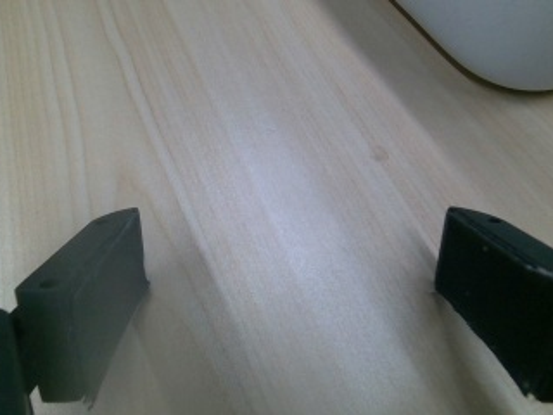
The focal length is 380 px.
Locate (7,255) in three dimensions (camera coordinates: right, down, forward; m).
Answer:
(-0.078, 0.014, 0.104)

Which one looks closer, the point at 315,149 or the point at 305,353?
the point at 305,353

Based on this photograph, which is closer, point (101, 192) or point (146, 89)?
point (101, 192)

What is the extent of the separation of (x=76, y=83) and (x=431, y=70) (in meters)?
0.134

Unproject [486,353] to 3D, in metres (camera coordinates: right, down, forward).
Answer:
(0.052, 0.036, 0.095)

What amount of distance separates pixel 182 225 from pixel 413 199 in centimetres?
7.0

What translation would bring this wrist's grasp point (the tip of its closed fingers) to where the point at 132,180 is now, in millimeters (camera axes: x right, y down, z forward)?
(-49, -17, 5)

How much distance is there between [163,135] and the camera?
0.416 ft

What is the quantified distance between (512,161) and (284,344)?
0.094 m

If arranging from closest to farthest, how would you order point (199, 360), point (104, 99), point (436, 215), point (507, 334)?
point (507, 334) < point (199, 360) < point (436, 215) < point (104, 99)

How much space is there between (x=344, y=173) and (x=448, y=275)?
0.044m

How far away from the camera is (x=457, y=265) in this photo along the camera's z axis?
0.082 metres

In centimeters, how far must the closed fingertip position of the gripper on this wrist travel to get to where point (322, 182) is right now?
2.1

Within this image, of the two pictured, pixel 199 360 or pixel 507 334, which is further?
pixel 199 360

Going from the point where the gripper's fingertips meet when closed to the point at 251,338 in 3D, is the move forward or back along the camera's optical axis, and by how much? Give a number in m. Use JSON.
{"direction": "back", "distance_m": 0.017}

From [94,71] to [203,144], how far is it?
58 millimetres

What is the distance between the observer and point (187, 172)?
0.120m

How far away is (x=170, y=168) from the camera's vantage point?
120 millimetres

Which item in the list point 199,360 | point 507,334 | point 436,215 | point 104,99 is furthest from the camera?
point 104,99

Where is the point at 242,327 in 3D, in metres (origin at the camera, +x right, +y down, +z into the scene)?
(-0.009, 0.031, 0.097)

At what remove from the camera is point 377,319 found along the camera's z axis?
3.89 inches

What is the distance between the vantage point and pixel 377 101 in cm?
13.6

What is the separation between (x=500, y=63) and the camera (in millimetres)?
129

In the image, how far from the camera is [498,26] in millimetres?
122

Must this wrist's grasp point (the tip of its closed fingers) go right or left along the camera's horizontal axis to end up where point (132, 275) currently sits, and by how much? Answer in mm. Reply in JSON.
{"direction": "left", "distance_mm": 36}

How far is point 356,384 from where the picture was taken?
0.091 m

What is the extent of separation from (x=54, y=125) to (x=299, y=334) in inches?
4.29
